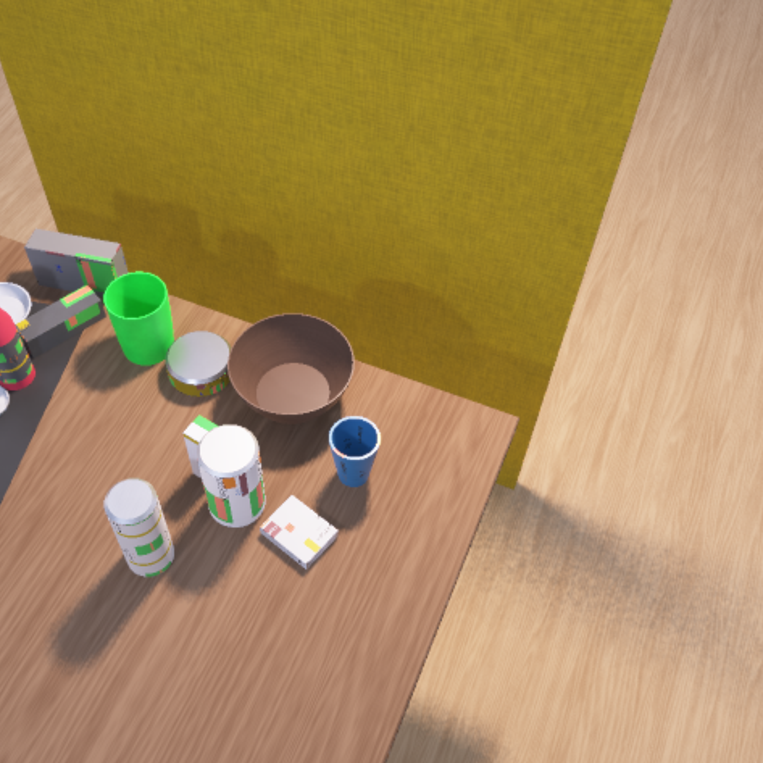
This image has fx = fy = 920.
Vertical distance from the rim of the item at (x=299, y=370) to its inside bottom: 63mm
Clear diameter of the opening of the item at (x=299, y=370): 149mm
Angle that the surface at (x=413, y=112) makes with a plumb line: 0°
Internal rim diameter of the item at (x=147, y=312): 73mm
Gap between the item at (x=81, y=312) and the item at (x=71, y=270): 10mm
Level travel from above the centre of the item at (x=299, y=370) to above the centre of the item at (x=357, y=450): 137mm
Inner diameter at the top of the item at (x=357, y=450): 52mm
